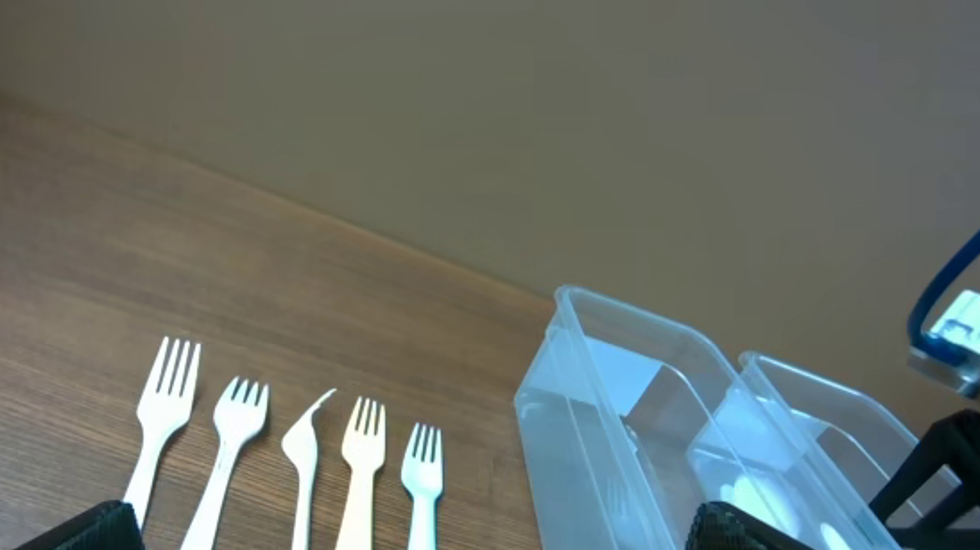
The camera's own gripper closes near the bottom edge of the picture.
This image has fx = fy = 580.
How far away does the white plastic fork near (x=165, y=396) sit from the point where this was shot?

The distance between the lens and the white plastic fork near (x=165, y=396) is 32.5 cm.

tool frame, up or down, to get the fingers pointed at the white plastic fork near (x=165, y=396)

To aim directly at the white plastic fork near (x=165, y=396), the end effector must shift, in its own frame, down.

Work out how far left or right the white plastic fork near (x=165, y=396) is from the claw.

Seen from the wrist camera, the white plastic fork near (x=165, y=396) is offset from the fingertips by 14.3 cm to the left.

